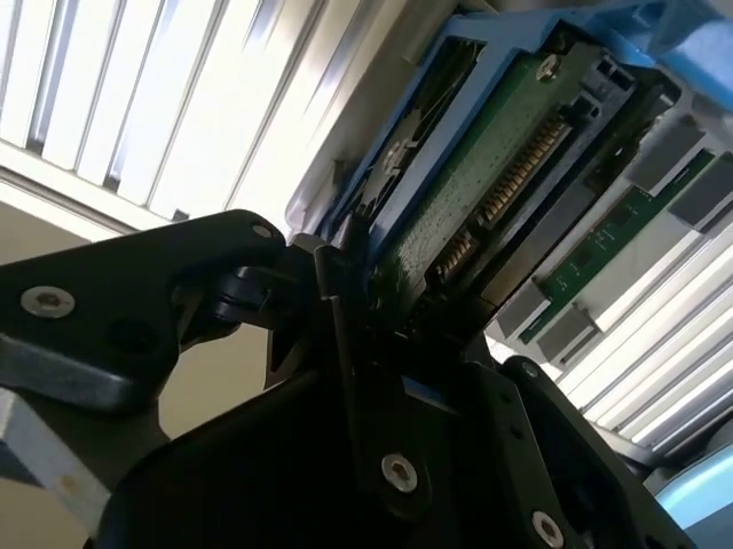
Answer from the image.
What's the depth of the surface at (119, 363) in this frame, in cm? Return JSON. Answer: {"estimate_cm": 6.5}
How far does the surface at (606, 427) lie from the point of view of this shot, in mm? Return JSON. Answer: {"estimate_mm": 361}
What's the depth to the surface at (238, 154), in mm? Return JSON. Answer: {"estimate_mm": 251}
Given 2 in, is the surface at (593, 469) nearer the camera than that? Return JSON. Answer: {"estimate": false}
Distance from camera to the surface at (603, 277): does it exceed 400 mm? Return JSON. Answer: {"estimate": false}
